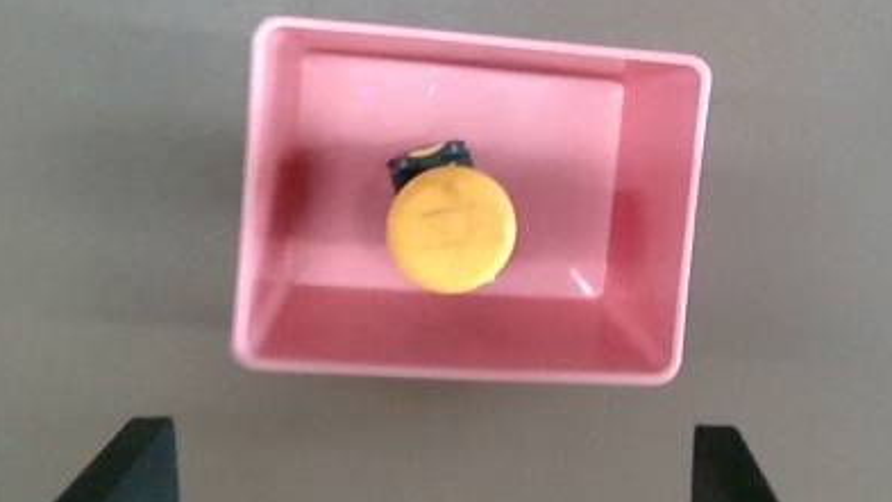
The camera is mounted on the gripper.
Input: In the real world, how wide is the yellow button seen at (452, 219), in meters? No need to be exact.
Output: 0.04 m
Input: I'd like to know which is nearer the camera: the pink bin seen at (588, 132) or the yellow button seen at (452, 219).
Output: the yellow button
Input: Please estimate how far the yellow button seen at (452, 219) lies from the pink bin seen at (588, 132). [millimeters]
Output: 103 mm
